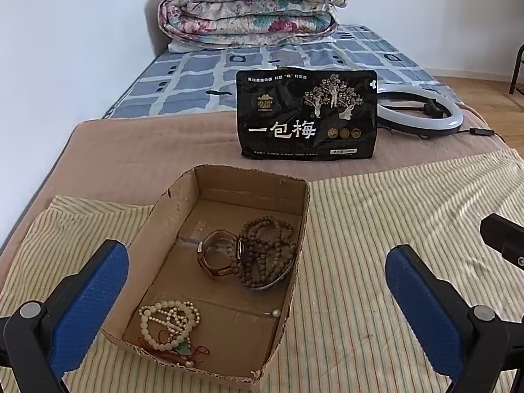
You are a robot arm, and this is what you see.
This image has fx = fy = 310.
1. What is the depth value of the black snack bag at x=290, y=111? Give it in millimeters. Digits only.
511
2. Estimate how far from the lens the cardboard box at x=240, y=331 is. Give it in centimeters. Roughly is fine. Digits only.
28
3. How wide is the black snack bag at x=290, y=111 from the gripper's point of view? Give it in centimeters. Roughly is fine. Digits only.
15
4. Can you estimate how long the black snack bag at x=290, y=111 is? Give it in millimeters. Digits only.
232
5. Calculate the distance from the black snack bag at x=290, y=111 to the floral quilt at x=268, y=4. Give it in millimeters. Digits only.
794
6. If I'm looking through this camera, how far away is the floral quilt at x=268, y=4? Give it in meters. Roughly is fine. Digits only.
1.11
